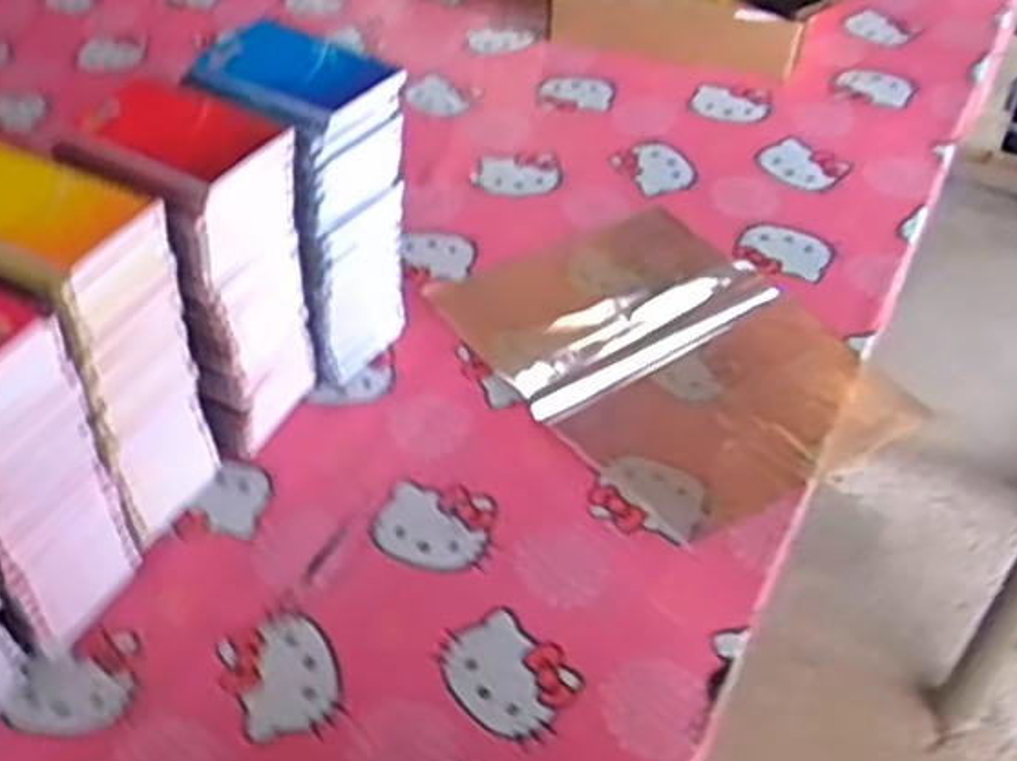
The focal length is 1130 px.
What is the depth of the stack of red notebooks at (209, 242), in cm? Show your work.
Endpoints: (132, 79), (308, 392)
True size ≈ 25.1 cm
Size in pixels = √((308 - 132)² + (392 - 79)²) = 359 px
Distance = focal length × true size / size in pixels = 1130 × 25.1 / 359 = 79.0 cm
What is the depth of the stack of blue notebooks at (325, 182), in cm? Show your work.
Endpoints: (258, 20), (399, 336)
True size ≈ 25.9 cm
Size in pixels = √((399 - 258)² + (336 - 20)²) = 346 px
Distance = focal length × true size / size in pixels = 1130 × 25.9 / 346 = 84.6 cm
